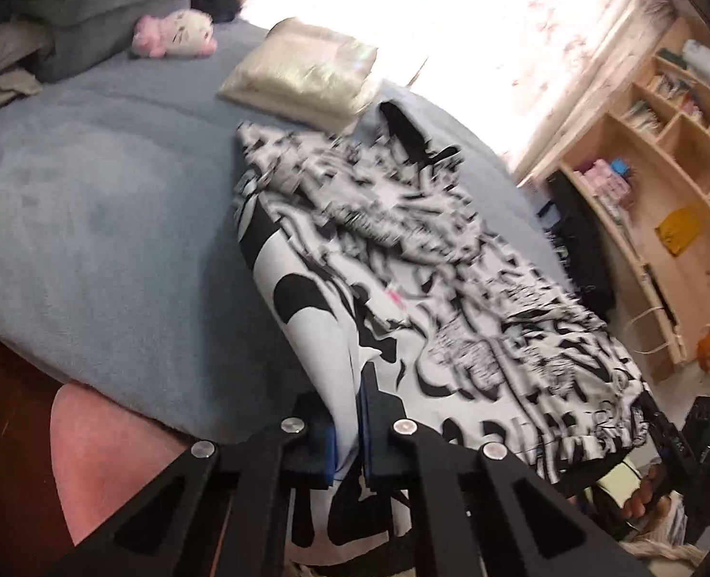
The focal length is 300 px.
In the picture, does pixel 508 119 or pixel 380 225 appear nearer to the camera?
pixel 380 225

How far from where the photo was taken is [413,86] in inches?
57.63

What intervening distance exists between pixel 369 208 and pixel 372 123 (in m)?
0.376

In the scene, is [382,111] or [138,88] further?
[382,111]

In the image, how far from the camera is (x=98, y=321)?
0.170 m

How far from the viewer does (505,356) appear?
0.364 meters

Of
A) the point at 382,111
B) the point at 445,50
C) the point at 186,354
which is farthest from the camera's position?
the point at 445,50

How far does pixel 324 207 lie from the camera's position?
374 mm

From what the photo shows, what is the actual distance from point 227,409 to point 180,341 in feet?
0.222

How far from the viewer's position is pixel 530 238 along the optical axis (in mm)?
852

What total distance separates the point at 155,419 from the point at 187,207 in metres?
0.227

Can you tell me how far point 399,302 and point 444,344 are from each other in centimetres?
7.3

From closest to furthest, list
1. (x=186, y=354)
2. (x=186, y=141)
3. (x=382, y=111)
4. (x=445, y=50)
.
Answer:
1. (x=186, y=354)
2. (x=186, y=141)
3. (x=382, y=111)
4. (x=445, y=50)

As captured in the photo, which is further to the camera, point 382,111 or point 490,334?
point 382,111

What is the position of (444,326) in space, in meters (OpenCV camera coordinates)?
(0.110, 0.047, 0.354)

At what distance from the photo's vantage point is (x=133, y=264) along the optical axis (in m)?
0.215

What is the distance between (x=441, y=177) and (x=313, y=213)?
0.432m

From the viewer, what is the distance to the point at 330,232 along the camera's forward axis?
36.4 centimetres

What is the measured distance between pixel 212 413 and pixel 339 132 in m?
0.581

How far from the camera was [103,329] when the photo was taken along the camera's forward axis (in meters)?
0.171

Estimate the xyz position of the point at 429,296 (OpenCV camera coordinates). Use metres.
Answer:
(0.098, 0.011, 0.385)

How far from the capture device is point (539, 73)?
4.033 feet

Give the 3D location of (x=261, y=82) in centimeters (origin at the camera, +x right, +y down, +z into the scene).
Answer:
(-18.9, -42.2, 47.9)
